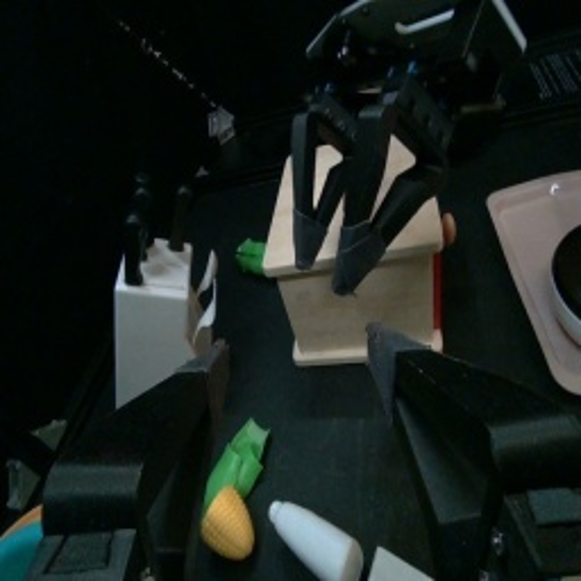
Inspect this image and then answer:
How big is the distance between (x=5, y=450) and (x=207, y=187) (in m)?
0.47

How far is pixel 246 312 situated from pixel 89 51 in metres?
0.36

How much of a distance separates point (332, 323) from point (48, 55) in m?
0.43

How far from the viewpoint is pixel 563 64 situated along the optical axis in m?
0.57

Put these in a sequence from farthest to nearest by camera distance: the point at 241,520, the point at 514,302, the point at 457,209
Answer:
the point at 457,209 → the point at 514,302 → the point at 241,520

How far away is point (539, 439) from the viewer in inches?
2.85

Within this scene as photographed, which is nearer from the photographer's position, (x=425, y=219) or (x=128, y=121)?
(x=425, y=219)

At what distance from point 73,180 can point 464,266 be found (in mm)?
499

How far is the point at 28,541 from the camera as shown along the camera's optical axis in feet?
0.71

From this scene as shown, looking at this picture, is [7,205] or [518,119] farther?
[518,119]

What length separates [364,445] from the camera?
12.97 inches

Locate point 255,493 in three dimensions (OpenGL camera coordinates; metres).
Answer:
(-0.034, -0.141, -0.332)

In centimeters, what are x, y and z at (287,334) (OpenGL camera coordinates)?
(-0.6, -3.8, -43.6)

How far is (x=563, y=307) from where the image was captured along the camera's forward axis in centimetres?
30.7

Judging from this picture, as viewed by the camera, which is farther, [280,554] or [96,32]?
[96,32]

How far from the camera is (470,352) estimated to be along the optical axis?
350mm

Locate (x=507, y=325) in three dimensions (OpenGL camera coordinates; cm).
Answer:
(21.7, -2.5, -35.5)

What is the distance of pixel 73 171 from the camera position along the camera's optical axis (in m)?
0.47

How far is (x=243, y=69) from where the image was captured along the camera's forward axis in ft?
2.51

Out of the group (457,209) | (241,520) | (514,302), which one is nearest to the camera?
(241,520)

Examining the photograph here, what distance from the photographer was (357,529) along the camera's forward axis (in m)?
0.29

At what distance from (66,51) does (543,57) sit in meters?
0.74

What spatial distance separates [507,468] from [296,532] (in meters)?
0.21
